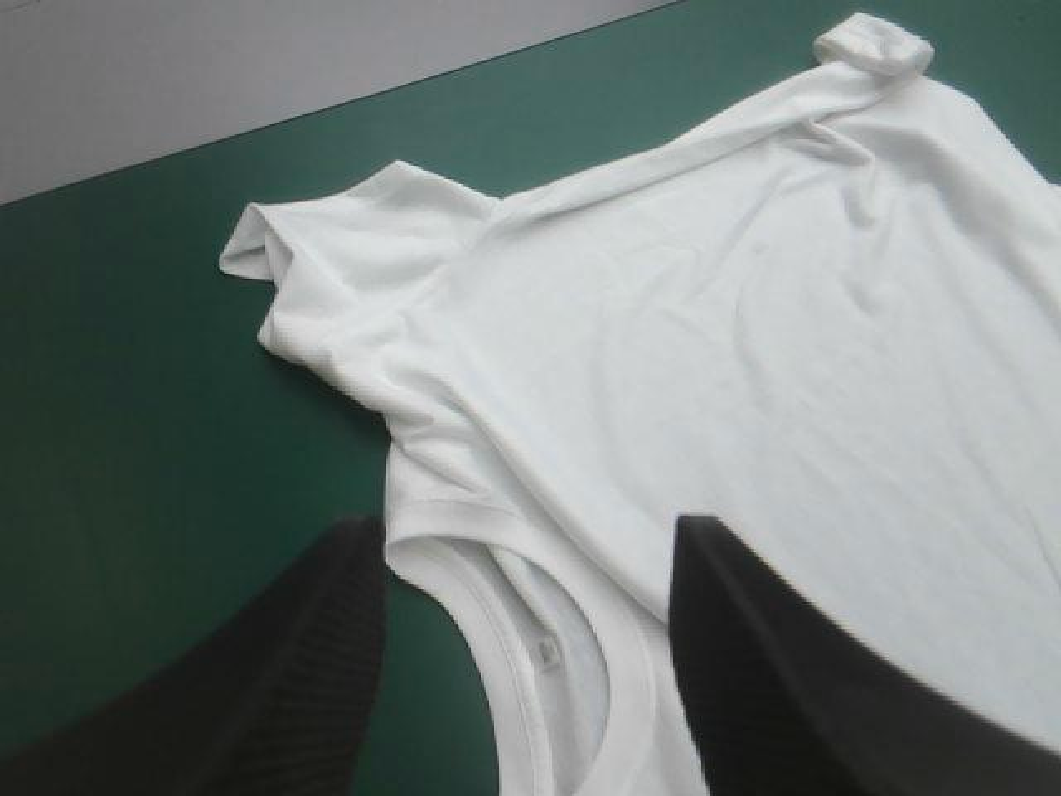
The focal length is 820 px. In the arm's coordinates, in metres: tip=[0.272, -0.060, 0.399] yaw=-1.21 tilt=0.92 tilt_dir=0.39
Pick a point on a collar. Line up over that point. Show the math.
Collar: at (547, 665)
Where the gripper would land: (567, 783)
Error right in the image: about -0.006 m
Error up in the image: about 0.054 m
Image right, in the arm's axes = (cos(yaw), sin(yaw)) = (cos(-1.21), sin(-1.21)) = (0.353, -0.936)
Image up, in the arm's axes = (-sin(yaw), cos(yaw)) = (0.936, 0.353)
Move = error right * image right + error up * image up = -0.006 * (0.353, -0.936) + 0.054 * (0.936, 0.353) = (0.048, 0.025) m
New position = tip + move = (0.272, -0.060) + (0.048, 0.025) = (0.320, -0.035) m
Length of the move = sqrt(0.048^2 + 0.025^2) = 0.054 m
Lined up already (within 0.02 m)? 0.054 >= 0.02, so no
